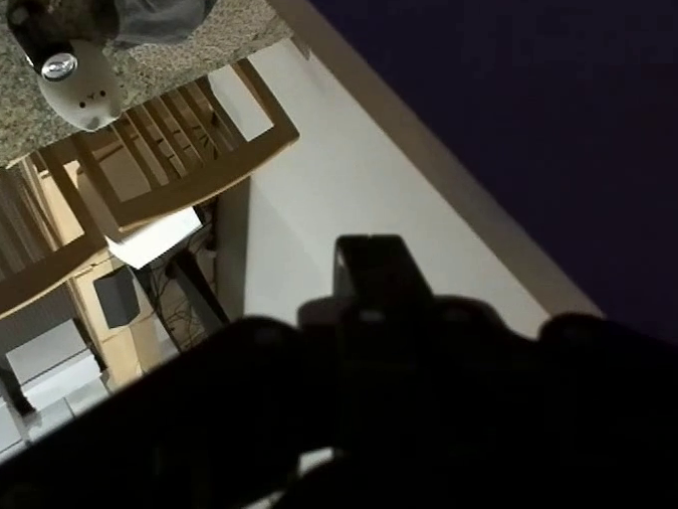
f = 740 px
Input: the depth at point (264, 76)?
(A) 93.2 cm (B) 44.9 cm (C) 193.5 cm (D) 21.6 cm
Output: (C)
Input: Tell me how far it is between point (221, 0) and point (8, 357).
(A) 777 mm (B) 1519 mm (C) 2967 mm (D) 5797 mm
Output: (C)
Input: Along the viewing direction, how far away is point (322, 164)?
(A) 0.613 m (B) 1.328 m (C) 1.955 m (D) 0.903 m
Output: (C)
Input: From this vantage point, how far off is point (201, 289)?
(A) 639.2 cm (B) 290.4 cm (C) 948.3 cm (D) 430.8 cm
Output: (B)
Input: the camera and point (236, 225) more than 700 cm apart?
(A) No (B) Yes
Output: (A)
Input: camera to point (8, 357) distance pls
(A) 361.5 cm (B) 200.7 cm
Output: (A)
